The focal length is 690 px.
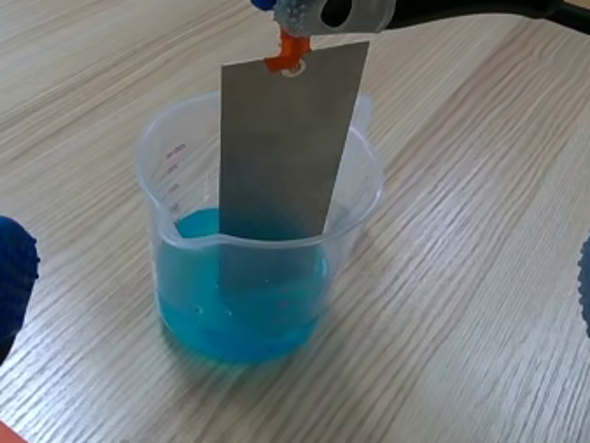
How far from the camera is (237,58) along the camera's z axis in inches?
18.67

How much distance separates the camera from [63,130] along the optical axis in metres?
0.39

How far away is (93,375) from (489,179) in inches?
10.05

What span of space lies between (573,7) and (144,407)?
1.692ft

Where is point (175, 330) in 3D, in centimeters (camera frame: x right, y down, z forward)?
(-5.1, 4.6, 29.0)

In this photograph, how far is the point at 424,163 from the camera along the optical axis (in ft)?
1.37

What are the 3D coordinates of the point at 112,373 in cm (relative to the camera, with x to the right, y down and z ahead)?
(-7.6, 6.3, 28.2)

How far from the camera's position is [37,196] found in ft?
1.14

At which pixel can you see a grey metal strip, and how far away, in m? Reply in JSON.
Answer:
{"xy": [291, 147], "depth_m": 0.217}

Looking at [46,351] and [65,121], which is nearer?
[46,351]

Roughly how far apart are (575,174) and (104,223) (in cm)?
28.4

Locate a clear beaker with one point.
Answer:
[252, 244]

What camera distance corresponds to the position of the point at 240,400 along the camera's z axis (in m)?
0.28

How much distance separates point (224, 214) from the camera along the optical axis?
23.6 centimetres

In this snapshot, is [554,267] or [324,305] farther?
[554,267]

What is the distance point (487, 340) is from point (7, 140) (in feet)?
0.90

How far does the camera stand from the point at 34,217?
0.34 meters

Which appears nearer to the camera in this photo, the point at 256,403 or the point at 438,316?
the point at 256,403

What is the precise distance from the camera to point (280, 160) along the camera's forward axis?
0.22m
